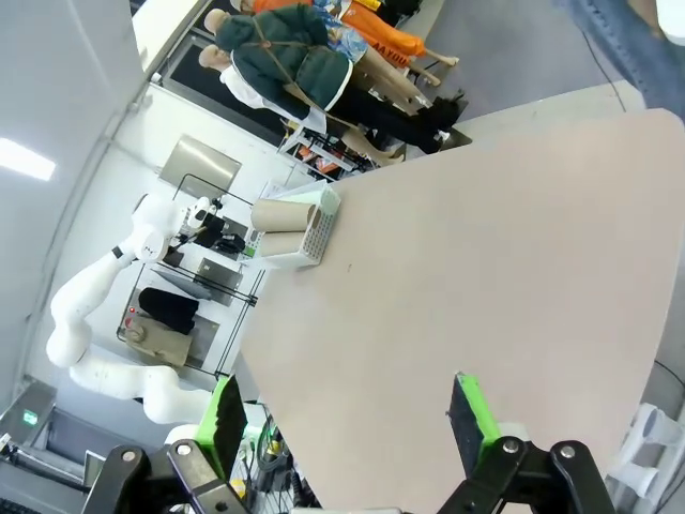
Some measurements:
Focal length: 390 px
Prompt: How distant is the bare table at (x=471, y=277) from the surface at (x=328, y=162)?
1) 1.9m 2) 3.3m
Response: 2)

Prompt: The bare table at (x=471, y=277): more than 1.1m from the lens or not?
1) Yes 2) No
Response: 2)

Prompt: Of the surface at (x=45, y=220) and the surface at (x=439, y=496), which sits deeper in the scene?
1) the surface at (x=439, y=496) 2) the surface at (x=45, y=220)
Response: 2)

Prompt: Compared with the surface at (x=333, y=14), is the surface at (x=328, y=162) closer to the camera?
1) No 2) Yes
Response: 1)

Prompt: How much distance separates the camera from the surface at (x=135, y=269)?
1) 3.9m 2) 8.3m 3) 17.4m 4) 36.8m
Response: 1)

